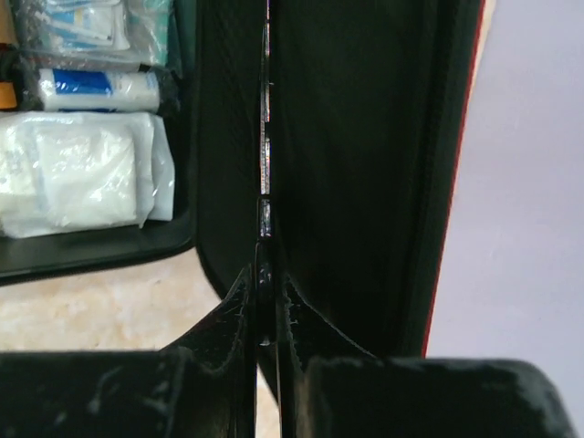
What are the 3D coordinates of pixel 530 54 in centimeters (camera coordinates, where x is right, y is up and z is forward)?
(28.8, 19.9, 48.2)

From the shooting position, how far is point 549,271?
1.530 ft

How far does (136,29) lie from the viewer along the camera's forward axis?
0.284 meters

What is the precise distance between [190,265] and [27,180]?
170mm

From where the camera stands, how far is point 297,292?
0.116 metres

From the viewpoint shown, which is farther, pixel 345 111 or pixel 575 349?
pixel 575 349

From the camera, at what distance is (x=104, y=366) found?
3.3cm

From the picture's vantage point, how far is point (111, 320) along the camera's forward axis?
376 millimetres

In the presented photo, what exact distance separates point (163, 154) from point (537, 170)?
0.429 metres

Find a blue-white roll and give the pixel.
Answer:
[98,89]

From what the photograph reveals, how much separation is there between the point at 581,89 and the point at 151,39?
44.9 centimetres

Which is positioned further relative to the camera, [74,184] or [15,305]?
[15,305]

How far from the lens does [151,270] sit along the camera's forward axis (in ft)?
1.250

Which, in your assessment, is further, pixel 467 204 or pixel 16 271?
pixel 467 204

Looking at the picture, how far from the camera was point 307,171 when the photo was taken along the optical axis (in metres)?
0.160

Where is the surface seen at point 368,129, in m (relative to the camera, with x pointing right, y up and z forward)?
(0.024, 0.028, 0.125)

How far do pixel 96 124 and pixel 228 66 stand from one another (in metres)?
0.120

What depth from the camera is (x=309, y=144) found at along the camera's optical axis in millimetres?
158
